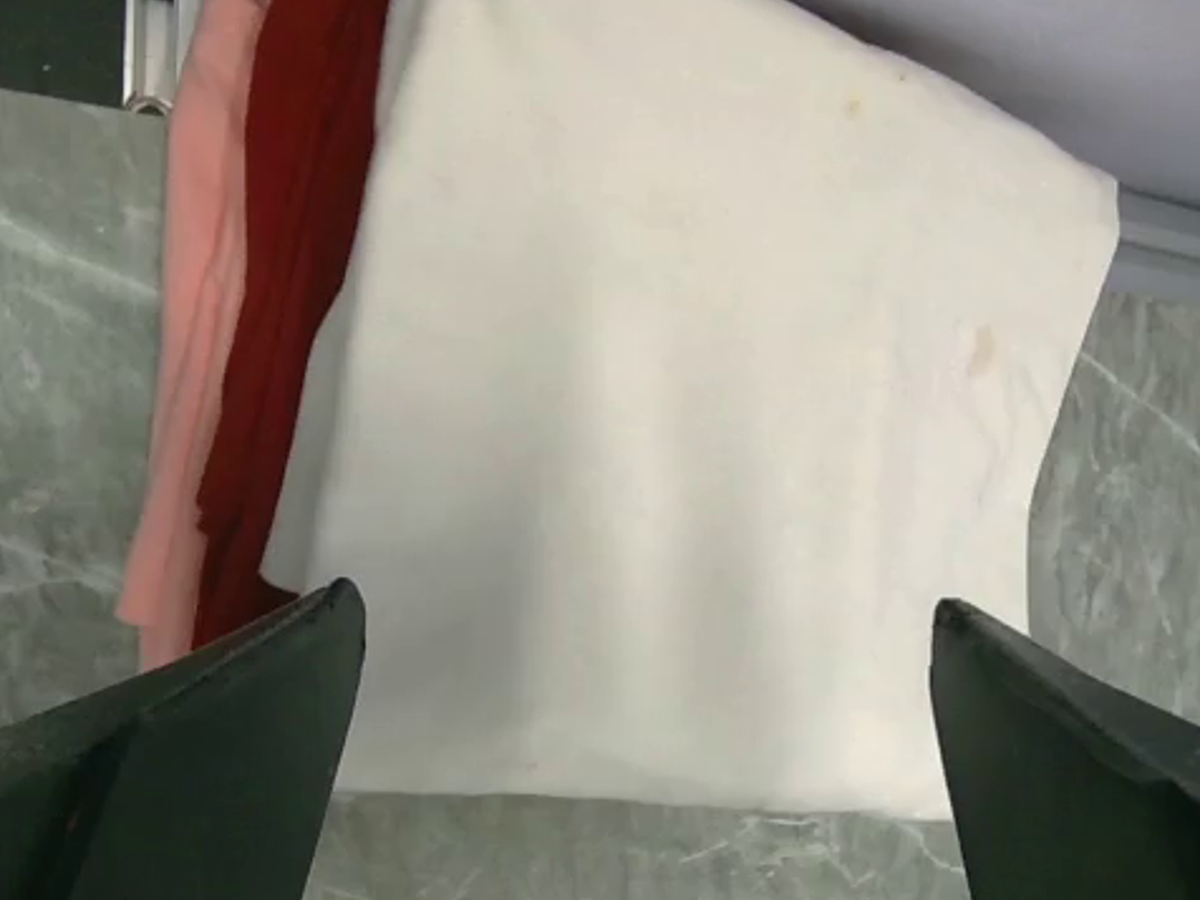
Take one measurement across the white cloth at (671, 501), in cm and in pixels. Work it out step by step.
Physical span ≈ 21.6 cm
Opposite edges: (608, 794), (779, 1)
Apparent span = √((779 − 608)² + (794 − 1)²) = 811 px
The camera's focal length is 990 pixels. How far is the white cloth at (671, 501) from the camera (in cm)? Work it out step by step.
Distance from the camera = focal length × physical span ÷ apparent span = 990 × 21.6 ÷ 811 = 26.4 cm
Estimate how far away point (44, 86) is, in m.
0.25
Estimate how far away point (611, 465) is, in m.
0.26
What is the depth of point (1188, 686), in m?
0.50
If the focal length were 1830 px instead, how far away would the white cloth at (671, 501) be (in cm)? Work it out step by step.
Distance from the camera = focal length × physical span ÷ apparent span = 1830 × 21.6 ÷ 811 = 48.7 cm
